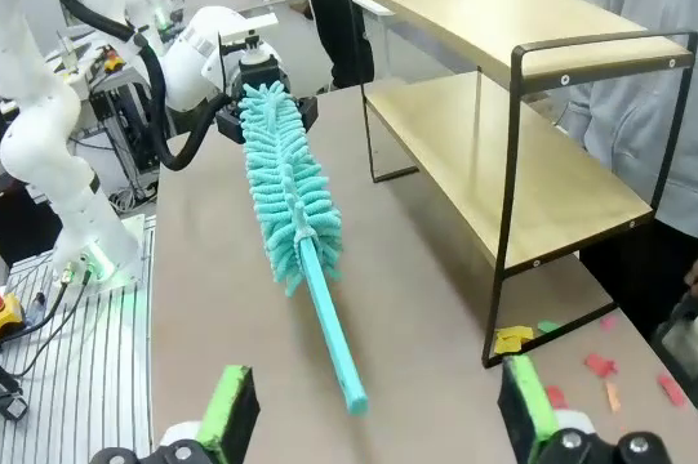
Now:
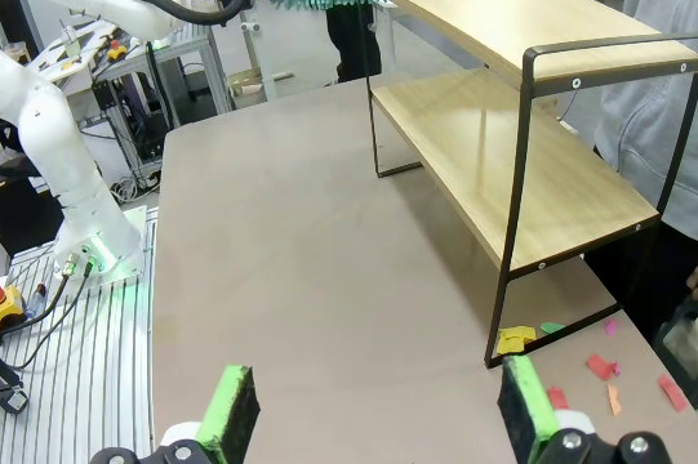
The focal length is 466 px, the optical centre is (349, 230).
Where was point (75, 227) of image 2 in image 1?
[73, 235]
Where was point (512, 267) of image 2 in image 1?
[507, 265]
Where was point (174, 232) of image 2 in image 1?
[172, 239]
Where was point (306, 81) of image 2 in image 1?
[301, 89]
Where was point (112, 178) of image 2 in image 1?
[110, 188]
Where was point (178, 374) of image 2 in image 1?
[177, 378]
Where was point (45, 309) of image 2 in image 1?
[44, 317]
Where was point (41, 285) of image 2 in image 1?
[40, 293]
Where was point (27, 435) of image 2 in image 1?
[27, 441]
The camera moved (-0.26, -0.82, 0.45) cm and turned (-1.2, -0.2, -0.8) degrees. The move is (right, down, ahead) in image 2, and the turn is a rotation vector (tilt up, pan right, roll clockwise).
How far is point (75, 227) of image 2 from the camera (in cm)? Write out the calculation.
In image 1: (73, 235)
Lens distortion: too large to triangulate
Depth by eye ≈ 84.0 cm
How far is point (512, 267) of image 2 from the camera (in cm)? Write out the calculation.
In image 1: (507, 265)
Lens distortion: too large to triangulate
Depth by eye ≈ 39.6 cm
